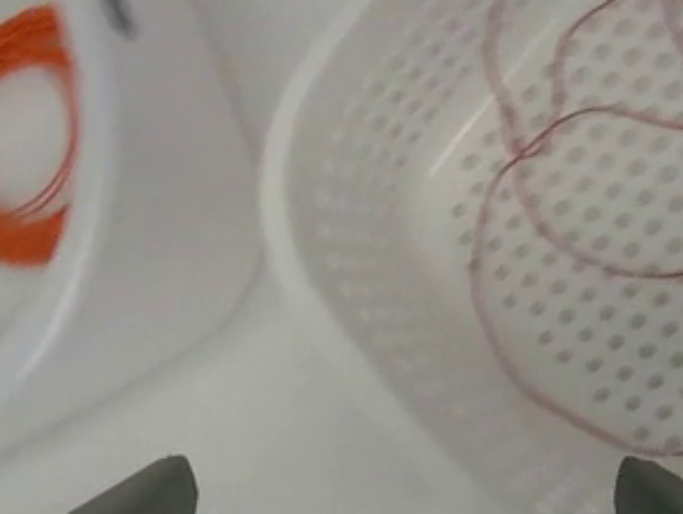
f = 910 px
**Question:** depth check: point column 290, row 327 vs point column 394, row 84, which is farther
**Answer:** point column 290, row 327

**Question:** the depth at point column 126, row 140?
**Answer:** 29.0 centimeters

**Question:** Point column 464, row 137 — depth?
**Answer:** 38.5 centimeters

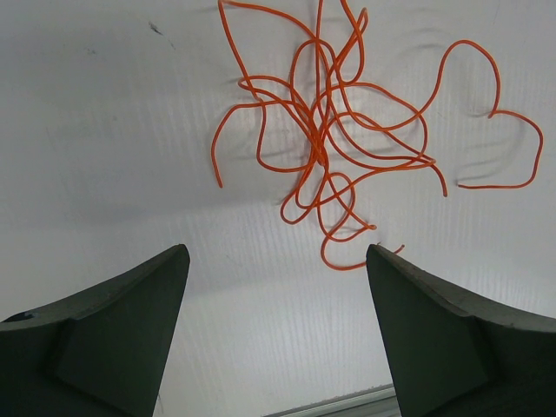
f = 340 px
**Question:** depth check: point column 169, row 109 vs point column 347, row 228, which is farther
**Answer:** point column 347, row 228

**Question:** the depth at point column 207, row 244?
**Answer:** 21.2 centimeters

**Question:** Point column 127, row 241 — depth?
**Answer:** 20.2 centimeters

